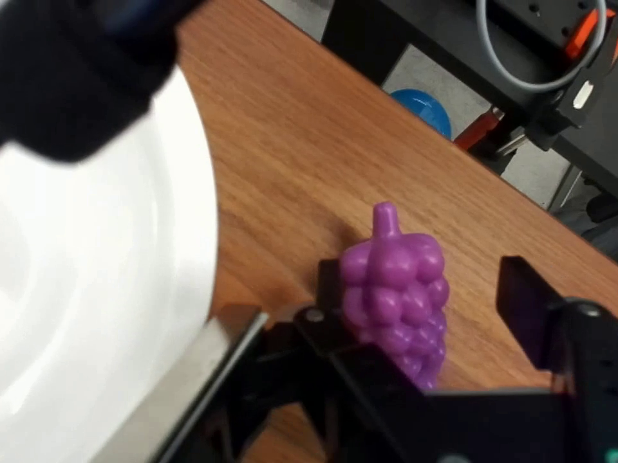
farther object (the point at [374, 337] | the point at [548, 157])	The point at [548, 157].
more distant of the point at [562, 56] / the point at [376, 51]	The point at [376, 51].
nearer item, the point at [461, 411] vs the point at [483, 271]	The point at [461, 411].
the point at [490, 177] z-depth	21.7 centimetres.
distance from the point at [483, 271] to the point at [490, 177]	4.5 centimetres.
